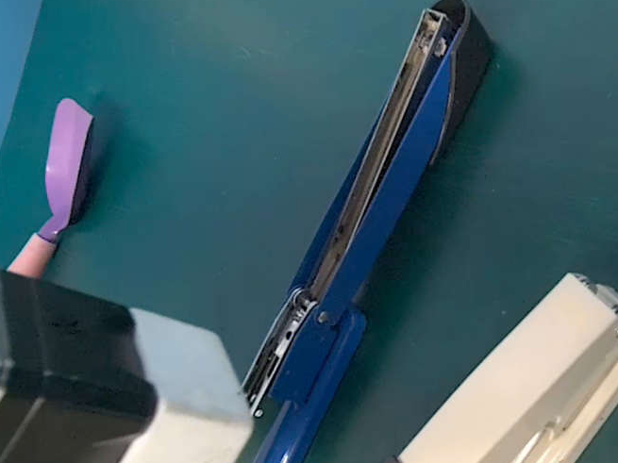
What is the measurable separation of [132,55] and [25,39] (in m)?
0.269

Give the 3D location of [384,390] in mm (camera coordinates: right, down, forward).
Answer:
(34, 66, 280)

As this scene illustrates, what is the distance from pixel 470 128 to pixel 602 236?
8.7 centimetres

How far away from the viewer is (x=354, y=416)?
11.39 inches

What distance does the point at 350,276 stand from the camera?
292 mm

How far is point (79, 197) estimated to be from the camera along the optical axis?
1.836 feet

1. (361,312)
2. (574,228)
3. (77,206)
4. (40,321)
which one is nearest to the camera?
(40,321)

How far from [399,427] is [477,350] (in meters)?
0.049

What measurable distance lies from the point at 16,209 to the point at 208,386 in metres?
0.592

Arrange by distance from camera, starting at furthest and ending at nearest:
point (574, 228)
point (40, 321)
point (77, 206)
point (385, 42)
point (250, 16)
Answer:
1. point (77, 206)
2. point (250, 16)
3. point (385, 42)
4. point (574, 228)
5. point (40, 321)

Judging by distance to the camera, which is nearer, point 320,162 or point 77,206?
point 320,162

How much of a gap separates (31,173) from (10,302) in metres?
0.585

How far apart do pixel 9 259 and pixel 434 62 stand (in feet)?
1.618

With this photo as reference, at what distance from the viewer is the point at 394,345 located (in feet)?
0.930

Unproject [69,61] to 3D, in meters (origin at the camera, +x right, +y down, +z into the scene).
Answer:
(-0.204, -0.140, 0.690)

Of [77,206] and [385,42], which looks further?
[77,206]

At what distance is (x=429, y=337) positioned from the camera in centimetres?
26.9

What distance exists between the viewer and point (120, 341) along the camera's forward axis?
129 millimetres

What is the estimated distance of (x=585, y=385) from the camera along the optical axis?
7.37 inches

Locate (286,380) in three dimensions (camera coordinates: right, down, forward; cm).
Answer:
(-0.8, 6.3, 29.4)

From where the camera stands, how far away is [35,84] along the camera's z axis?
742 mm

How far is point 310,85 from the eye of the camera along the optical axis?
390mm

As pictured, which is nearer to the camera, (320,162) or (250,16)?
(320,162)
